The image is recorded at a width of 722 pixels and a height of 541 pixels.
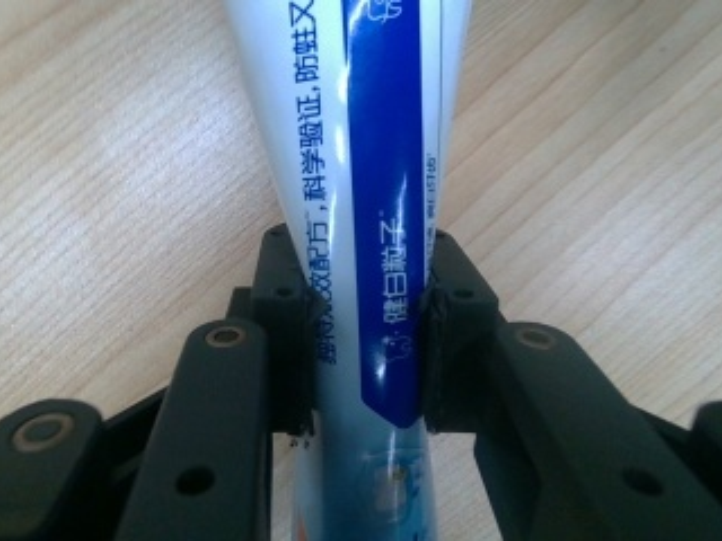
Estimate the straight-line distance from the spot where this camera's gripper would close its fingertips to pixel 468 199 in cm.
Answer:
5.1

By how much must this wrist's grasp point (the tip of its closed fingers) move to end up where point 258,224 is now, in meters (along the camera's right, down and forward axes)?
(-0.030, -0.015, 0.026)

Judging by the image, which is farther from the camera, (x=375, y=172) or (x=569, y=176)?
(x=569, y=176)

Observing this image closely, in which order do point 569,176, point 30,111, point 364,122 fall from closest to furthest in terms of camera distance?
point 364,122
point 30,111
point 569,176

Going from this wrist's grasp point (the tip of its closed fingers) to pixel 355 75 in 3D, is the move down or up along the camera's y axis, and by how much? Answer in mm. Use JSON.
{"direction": "up", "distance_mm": 32}

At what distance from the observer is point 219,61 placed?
13.1cm

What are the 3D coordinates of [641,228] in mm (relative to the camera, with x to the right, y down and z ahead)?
(86, -13, 157)

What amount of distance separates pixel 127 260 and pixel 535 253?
12.0cm

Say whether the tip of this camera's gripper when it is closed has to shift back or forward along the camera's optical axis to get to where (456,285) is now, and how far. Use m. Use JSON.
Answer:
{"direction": "back", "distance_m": 0.024}

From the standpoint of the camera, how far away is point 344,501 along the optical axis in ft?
0.309

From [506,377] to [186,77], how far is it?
11.2cm

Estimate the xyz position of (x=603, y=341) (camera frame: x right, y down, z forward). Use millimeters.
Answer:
(76, 22, 160)

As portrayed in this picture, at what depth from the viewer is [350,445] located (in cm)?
9.2

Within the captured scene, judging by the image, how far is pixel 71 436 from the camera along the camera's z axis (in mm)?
57

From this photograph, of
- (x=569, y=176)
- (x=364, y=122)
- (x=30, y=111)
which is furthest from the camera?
(x=569, y=176)

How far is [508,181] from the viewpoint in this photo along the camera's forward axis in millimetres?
148

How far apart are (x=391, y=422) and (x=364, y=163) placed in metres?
0.047

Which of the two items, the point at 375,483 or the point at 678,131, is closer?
the point at 375,483

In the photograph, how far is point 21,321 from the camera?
0.430 feet

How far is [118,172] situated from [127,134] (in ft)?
0.035

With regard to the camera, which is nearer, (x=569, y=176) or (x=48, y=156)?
(x=48, y=156)

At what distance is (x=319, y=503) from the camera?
0.097 metres

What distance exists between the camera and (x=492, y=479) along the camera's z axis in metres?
0.081

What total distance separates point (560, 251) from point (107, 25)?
0.473 feet

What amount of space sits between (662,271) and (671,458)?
0.120m

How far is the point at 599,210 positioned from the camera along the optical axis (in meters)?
0.154

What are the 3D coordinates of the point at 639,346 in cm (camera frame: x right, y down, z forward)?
(8.8, 2.4, 16.2)
